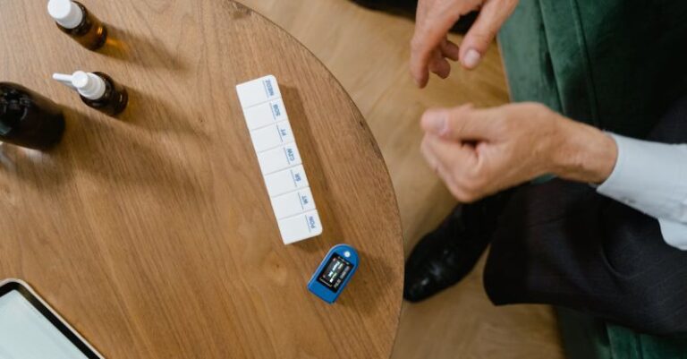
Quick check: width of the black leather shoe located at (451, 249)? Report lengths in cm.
9 cm.

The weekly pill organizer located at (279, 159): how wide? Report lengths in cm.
5 cm.

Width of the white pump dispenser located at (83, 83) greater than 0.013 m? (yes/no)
Yes.

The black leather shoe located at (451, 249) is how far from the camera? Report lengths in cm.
121 cm.

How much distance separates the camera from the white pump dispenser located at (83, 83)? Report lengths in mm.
734 mm.

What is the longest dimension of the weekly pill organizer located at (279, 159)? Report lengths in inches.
7 in.

